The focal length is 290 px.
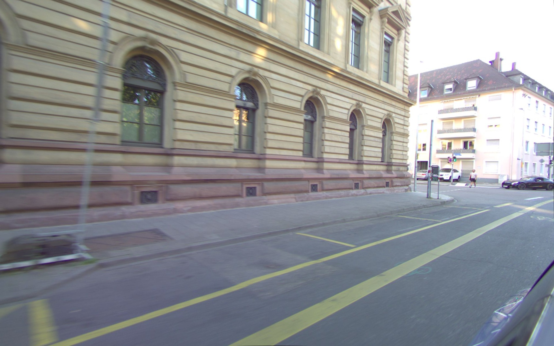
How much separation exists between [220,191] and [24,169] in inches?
182

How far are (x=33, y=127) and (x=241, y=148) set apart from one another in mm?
5768

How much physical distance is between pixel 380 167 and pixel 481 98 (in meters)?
30.5

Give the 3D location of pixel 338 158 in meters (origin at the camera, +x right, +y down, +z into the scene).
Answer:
(3.02, -0.52, 13.30)

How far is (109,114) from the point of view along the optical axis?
22.7 feet

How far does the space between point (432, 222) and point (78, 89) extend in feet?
32.7

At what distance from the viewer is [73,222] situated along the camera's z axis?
6276 mm

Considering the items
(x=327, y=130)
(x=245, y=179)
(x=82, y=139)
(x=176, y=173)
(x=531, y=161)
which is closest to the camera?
(x=82, y=139)

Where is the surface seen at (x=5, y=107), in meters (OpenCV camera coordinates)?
(-5.51, -1.24, 5.90)

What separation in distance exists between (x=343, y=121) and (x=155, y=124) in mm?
8673

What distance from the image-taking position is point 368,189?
15096 millimetres

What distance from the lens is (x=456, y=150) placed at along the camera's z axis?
125 ft

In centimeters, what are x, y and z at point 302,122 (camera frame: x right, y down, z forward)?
(118, -186, 1167)

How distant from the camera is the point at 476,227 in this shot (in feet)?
25.3

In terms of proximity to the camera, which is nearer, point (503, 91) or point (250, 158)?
point (250, 158)

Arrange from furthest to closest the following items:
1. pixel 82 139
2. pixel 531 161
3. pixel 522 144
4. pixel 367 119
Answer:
pixel 531 161 > pixel 522 144 > pixel 367 119 > pixel 82 139

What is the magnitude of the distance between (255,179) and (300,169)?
234 centimetres

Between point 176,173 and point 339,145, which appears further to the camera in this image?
point 339,145

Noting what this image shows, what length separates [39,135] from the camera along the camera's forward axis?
604 centimetres

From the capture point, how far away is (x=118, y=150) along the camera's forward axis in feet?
23.1

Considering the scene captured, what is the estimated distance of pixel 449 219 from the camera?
911 centimetres

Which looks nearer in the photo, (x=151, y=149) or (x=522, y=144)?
(x=151, y=149)

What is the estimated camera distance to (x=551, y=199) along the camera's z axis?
15824 mm
